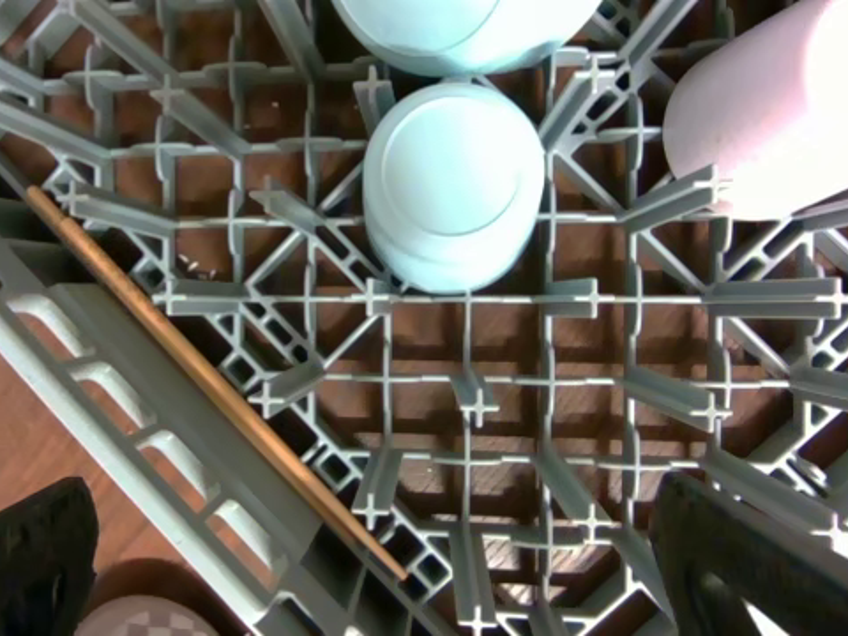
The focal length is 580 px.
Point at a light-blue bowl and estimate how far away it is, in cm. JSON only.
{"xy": [453, 177], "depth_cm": 17.8}
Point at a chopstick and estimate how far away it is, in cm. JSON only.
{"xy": [216, 382], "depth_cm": 27.6}
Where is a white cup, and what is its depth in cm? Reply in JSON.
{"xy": [808, 106], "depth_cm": 17.3}
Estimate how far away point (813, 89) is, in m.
0.170
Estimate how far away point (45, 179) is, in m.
0.310
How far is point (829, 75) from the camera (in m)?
0.168
